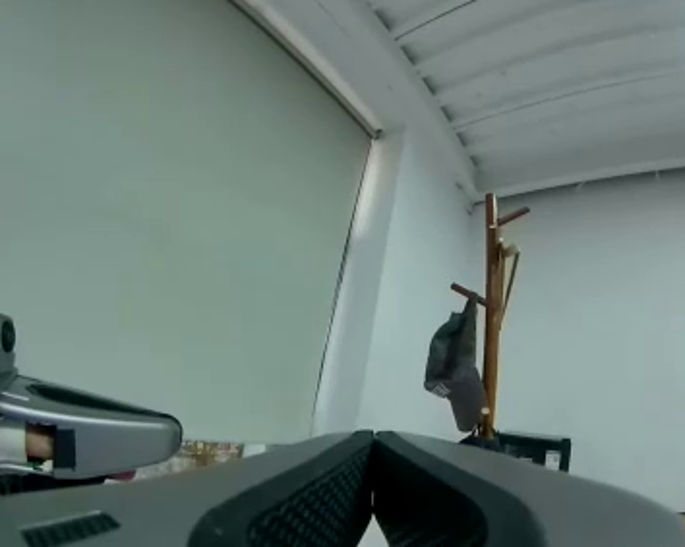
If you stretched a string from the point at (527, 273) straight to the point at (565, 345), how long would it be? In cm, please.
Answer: They're about 55.6cm apart.
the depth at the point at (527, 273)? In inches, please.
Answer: Somewhere near 69.7in.
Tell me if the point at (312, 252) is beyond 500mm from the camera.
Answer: Yes
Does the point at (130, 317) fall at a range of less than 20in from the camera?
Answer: No
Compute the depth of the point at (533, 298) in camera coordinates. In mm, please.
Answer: I'd estimate 1684mm.
